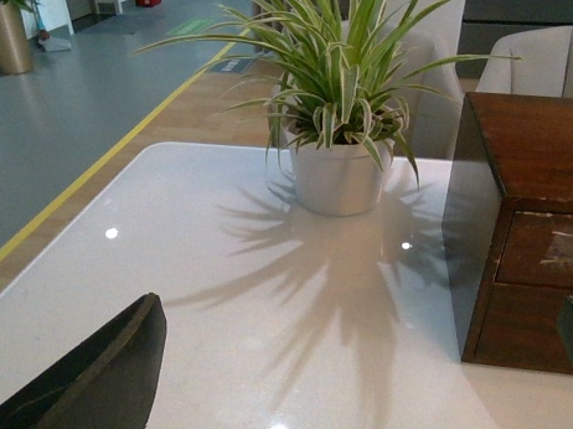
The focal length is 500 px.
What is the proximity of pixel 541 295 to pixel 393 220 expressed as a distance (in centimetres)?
32.2

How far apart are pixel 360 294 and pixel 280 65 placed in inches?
12.89

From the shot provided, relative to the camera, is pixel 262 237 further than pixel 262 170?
No

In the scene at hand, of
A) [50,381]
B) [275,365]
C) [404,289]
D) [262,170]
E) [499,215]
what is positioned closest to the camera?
[50,381]

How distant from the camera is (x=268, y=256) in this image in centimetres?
67.7

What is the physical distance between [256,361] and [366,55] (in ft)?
1.400

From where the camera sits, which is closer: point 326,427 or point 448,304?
point 326,427

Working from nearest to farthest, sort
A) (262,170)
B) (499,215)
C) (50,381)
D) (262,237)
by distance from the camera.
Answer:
1. (50,381)
2. (499,215)
3. (262,237)
4. (262,170)

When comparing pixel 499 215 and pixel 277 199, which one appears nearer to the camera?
pixel 499 215

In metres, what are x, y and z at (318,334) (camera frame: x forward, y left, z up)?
(0.554, -0.036, -0.133)

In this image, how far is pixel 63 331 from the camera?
22.37 inches

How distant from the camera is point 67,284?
638 mm

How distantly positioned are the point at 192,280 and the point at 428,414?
32.4cm

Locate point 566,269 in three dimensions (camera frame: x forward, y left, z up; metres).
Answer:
(0.419, -0.245, -0.048)

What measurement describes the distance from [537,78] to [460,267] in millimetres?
804

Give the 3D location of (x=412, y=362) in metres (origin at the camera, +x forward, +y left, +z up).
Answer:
(0.515, -0.133, -0.156)

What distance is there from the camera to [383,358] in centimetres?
52.1

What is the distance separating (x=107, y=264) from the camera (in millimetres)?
671

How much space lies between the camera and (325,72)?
2.096 feet

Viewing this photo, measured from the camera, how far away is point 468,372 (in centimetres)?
50.1

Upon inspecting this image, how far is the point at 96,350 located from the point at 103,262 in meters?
0.629

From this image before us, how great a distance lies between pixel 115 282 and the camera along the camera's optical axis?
63.8cm

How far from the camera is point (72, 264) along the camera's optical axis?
26.37 inches
